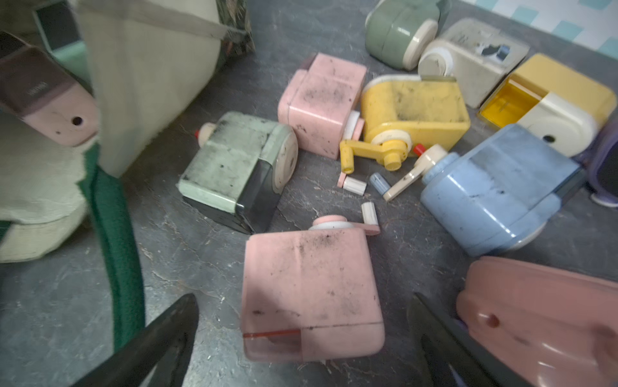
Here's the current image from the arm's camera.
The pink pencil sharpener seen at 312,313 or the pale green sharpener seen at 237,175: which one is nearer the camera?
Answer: pink pencil sharpener
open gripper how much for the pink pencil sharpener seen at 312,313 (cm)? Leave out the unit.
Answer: 7.3
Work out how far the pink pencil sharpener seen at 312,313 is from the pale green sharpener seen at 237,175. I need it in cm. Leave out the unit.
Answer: 9.3
